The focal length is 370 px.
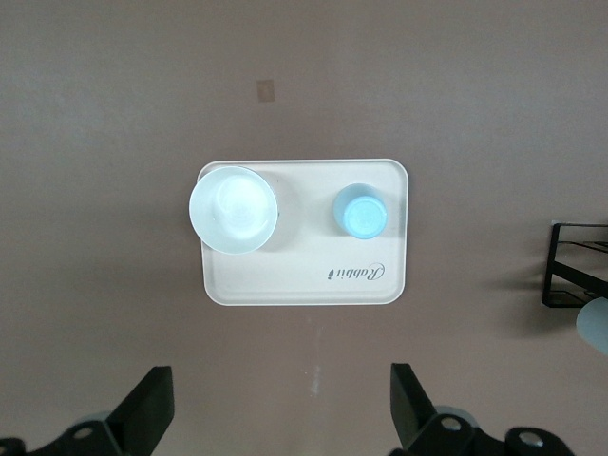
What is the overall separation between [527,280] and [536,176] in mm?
160

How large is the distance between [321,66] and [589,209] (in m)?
0.445

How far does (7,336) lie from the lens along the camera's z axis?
0.595 meters

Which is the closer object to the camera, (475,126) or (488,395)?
(475,126)

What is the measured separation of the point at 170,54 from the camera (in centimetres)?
50.8

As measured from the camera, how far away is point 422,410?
11.4 centimetres

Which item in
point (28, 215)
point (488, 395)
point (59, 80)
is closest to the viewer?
point (59, 80)

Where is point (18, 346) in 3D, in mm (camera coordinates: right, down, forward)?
(-472, 187, 598)

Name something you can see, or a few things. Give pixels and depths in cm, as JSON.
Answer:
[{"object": "tray", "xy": [306, 271], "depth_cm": 56.5}]

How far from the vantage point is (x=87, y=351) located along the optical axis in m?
0.597

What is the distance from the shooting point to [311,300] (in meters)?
0.573

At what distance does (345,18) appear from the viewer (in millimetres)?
496

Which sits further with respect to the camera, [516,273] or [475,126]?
[516,273]

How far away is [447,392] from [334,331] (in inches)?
8.53

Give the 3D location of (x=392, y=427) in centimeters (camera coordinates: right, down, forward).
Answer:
(14.4, 32.9, 61.4)

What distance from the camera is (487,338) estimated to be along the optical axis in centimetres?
58.2

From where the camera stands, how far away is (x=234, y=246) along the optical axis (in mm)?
513

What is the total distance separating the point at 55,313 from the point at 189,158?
338mm
